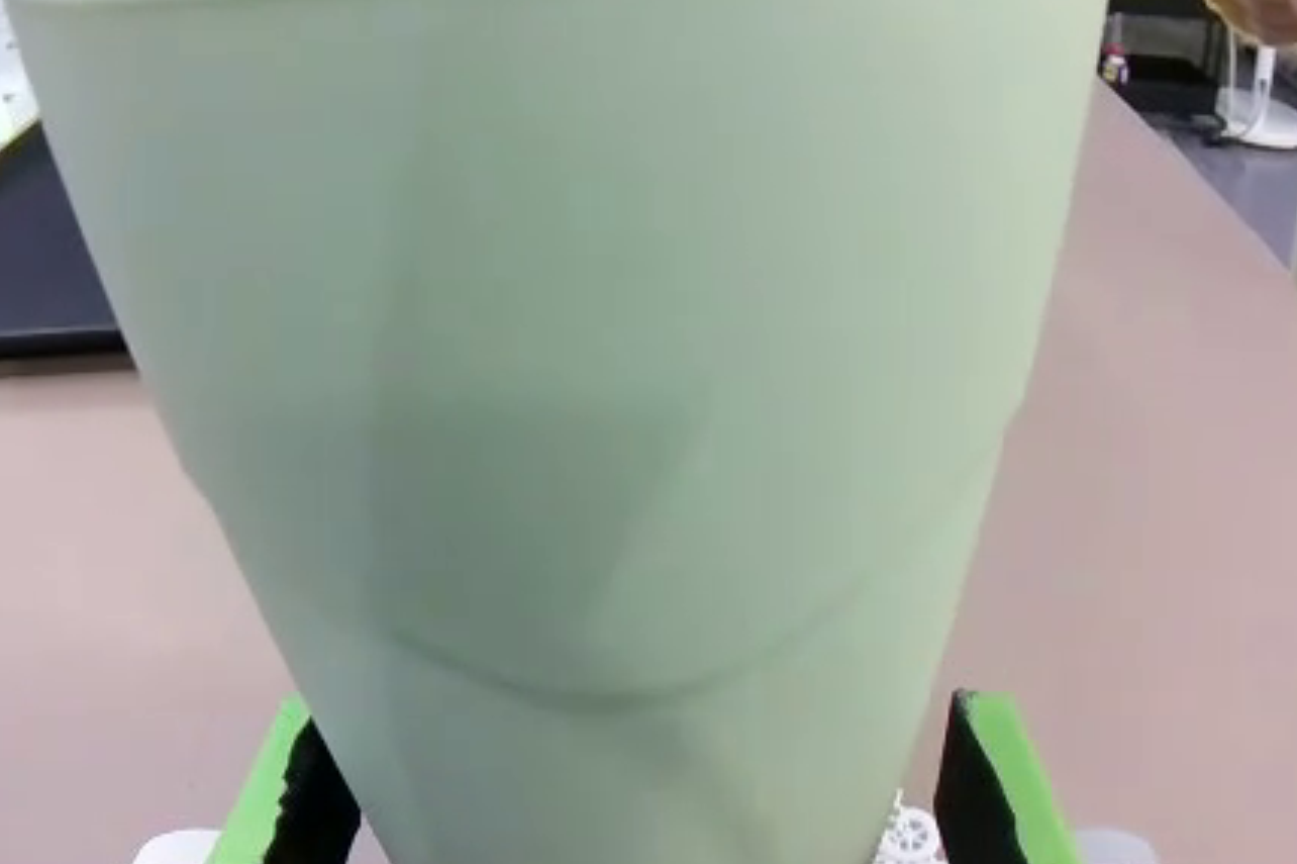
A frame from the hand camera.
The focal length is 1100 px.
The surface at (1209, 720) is 0.0 cm above the table.
